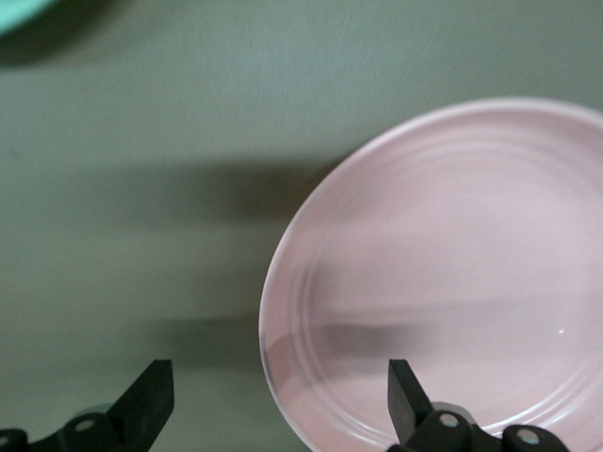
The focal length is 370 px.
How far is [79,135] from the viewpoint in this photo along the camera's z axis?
158 mm

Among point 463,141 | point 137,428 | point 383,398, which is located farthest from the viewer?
point 383,398

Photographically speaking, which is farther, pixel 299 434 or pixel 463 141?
pixel 299 434

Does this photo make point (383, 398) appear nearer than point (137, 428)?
No

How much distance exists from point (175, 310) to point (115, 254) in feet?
0.129

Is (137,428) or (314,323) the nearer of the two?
(137,428)

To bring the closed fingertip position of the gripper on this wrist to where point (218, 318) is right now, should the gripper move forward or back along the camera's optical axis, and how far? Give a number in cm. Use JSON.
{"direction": "forward", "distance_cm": 2.0}

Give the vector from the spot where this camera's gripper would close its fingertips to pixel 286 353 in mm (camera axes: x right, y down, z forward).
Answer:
(2, -4, 7)

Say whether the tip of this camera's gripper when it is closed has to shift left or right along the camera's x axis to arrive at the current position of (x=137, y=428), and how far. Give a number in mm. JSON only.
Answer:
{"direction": "left", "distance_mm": 45}

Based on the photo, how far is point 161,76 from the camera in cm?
15.2

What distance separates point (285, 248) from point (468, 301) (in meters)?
0.096

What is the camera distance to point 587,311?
0.585 ft

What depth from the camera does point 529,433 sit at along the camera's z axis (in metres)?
0.095

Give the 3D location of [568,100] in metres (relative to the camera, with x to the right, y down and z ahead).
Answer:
(0.115, -0.057, 0.158)

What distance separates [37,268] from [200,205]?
8.7 centimetres

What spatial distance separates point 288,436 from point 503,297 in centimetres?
13.8

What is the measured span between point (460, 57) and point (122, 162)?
6.03 inches

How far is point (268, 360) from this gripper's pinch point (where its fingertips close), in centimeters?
0.8

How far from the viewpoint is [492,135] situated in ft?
0.477

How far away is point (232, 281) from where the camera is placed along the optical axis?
0.585 feet

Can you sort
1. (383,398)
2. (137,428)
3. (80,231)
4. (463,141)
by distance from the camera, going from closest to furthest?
(137,428) → (463,141) → (80,231) → (383,398)

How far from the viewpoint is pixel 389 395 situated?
0.146m

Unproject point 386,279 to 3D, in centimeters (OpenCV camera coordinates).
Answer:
(3.9, 2.3, 17.4)

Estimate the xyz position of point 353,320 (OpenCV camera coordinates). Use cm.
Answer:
(2.4, 4.5, 18.1)

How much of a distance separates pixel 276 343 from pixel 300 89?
4.44 inches

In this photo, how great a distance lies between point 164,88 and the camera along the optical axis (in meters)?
0.154

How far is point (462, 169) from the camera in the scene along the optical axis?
15.6cm
